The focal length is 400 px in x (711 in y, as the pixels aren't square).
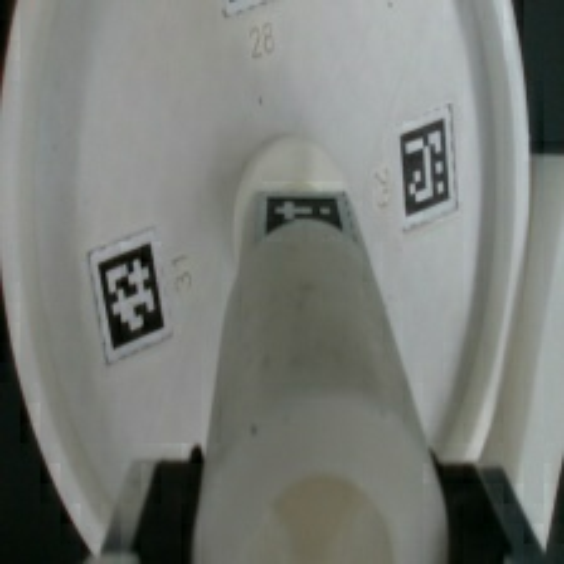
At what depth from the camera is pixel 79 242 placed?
5.71 inches

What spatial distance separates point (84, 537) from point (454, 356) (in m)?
0.154

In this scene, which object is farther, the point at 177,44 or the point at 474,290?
the point at 474,290

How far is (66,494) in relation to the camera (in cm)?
14.0

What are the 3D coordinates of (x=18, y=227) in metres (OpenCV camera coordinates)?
(-0.088, -0.009, 0.131)

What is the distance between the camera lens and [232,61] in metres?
0.151

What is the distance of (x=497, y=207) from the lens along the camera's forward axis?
16.8cm

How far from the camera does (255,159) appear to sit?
0.154 meters

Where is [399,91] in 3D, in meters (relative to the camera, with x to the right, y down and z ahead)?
(0.046, -0.042, 0.162)

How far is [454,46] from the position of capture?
0.534ft

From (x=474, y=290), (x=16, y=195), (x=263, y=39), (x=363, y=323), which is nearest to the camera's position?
(x=363, y=323)

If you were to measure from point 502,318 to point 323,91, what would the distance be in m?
0.093

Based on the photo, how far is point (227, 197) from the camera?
0.505ft

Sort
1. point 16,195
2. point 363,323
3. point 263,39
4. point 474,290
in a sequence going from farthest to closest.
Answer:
point 474,290 > point 263,39 > point 16,195 > point 363,323

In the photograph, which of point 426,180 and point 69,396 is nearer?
point 69,396

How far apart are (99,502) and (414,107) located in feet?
0.491

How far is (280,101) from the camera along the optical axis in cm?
15.5

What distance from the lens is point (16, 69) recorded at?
0.128m

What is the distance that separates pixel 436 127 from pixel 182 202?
0.344 feet

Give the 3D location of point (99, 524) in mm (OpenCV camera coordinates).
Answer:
(-68, 51, 145)

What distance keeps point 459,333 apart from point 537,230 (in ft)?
0.125

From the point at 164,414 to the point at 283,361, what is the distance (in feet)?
0.359

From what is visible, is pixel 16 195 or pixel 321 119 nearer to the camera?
pixel 16 195
